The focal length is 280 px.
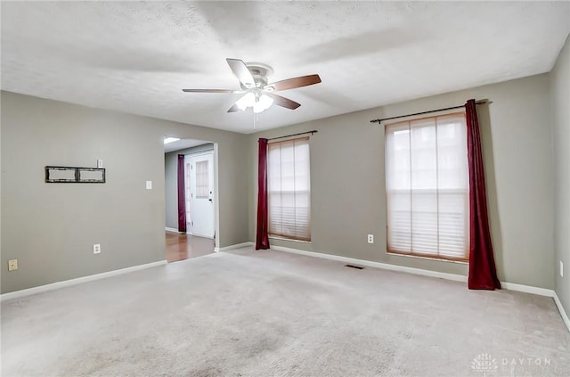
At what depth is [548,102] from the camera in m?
2.96

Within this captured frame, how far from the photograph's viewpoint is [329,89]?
3369mm

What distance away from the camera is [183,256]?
5125 mm

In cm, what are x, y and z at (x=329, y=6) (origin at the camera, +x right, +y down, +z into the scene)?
(29, -119, 183)

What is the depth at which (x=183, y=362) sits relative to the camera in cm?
192

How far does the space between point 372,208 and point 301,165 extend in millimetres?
1536

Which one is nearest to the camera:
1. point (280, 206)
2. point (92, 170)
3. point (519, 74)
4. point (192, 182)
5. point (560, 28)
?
point (560, 28)

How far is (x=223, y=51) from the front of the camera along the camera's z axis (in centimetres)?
237

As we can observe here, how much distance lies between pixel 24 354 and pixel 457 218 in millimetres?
4374

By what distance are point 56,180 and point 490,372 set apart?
15.4 ft

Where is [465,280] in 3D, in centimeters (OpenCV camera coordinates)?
(220, 112, 343)

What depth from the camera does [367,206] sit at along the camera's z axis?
430 cm

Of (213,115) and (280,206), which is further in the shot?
(280,206)

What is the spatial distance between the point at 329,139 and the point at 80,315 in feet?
12.9

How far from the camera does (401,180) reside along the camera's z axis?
13.1ft

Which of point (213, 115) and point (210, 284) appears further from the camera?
point (213, 115)

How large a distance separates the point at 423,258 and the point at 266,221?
2848mm

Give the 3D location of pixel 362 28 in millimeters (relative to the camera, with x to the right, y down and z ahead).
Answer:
(569, -1184, 2074)

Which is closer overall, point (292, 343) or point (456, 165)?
point (292, 343)

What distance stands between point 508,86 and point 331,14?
2.54 metres

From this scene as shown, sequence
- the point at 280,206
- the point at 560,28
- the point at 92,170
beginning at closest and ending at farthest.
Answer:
1. the point at 560,28
2. the point at 92,170
3. the point at 280,206

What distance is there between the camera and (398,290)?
318 cm

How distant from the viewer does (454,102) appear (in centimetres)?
351
